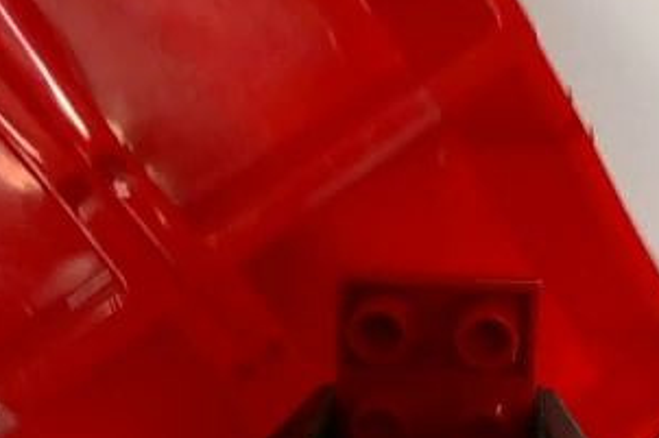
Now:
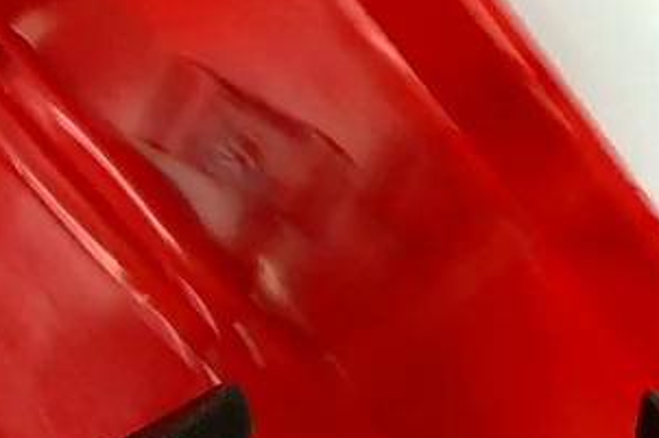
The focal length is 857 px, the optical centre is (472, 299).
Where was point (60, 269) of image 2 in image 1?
out of view
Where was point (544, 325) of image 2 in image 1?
[447, 233]
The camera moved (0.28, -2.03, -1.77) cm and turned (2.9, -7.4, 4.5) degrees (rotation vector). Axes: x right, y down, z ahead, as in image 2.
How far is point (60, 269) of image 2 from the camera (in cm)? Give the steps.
In image 1: out of view, so can't triangulate
Estimated depth ≈ 28.5 cm
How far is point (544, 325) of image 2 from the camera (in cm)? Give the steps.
In image 1: (447, 233)
Lens distortion: small
Without the rotation = (447, 233) rotated by (-2.9, 7.4, -4.5) degrees = (554, 274)
Disparity in y = 274 − 325 = -51 px
Pixels from centre = 274 − 299 = -25 px
Depth = (focal length × move down − pixels from centre × move ahead) / disparity = (857 × (-2.03) − (-25) × (-1.77)) / (-51) = (-1739.71 − 44.25) / (-51) = -1783.96 / (-51) = 35.0 cm
